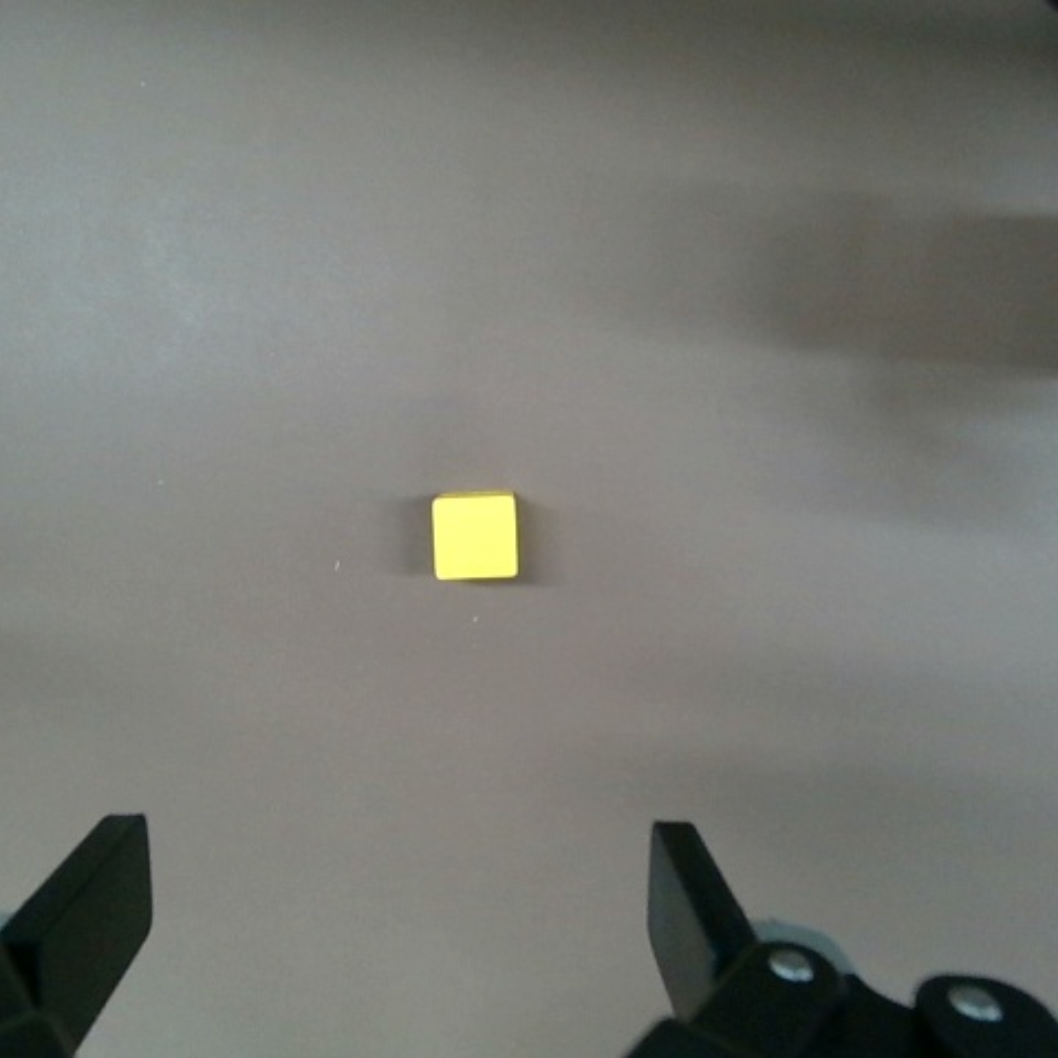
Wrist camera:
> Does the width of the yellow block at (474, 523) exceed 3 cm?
Yes.
